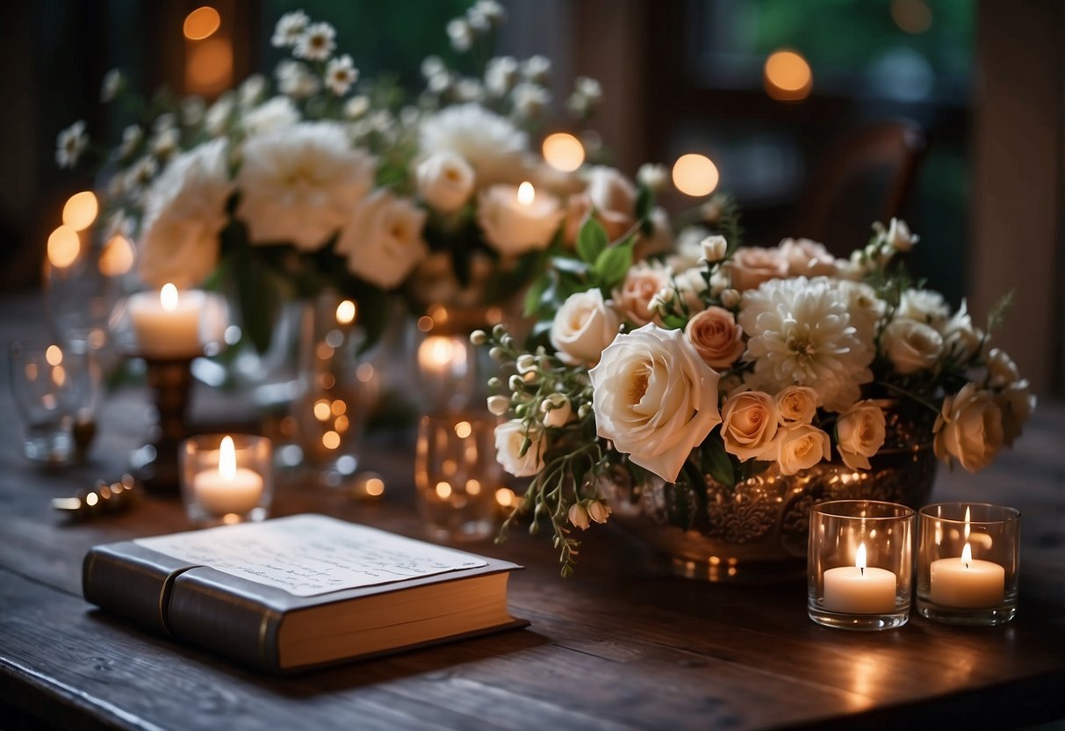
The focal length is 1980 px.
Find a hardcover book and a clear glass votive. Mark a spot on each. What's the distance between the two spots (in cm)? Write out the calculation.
Hardcover book: pixel (299, 591), depth ≈ 114.8 cm
Clear glass votive: pixel (456, 475), depth ≈ 141.5 cm
Gap in the image plane ≈ 9.7 cm
Depth gap = 141.5 − 114.8 = 26.7 cm
Total distance = √(gap in the image plane² + depth gap²) = √(9.7² + 26.7²) = 28.4 cm
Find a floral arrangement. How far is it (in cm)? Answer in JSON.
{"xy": [737, 369], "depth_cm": 123.1}
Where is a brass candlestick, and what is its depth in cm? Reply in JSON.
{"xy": [169, 424], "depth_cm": 160.2}
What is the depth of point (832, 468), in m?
1.247
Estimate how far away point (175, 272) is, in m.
1.549
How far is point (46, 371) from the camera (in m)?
1.648
